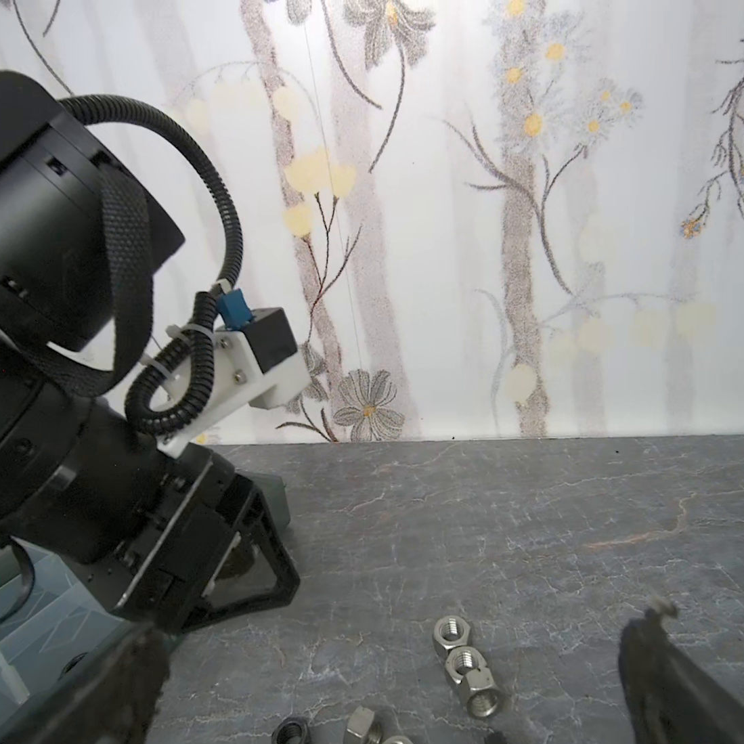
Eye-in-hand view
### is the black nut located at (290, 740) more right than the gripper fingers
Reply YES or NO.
NO.

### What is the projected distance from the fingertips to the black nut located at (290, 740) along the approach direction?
0.098 m from the fingertips.

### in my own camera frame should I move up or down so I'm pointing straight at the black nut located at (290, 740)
Nudge it down.

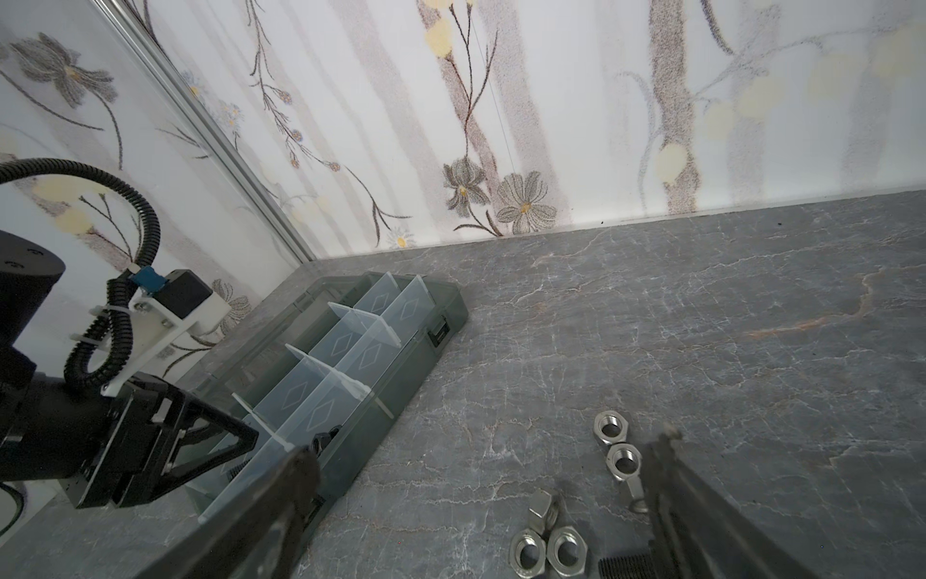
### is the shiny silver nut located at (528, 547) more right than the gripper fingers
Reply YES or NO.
YES.

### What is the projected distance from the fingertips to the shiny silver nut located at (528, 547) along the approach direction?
0.060 m from the fingertips.

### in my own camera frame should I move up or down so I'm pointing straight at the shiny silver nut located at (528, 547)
Nudge it down.

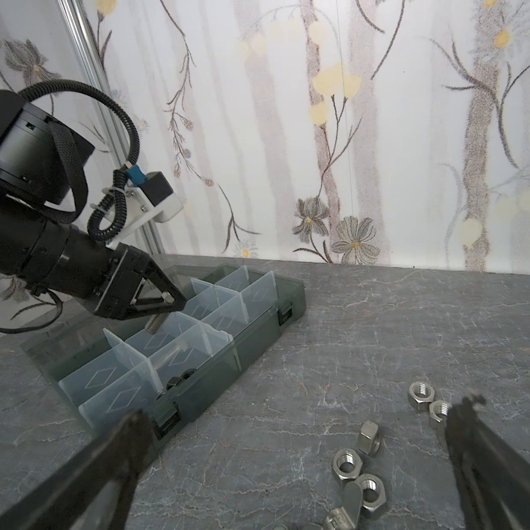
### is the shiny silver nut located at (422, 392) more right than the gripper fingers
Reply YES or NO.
YES.

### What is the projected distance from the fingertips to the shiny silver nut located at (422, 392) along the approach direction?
0.158 m from the fingertips.

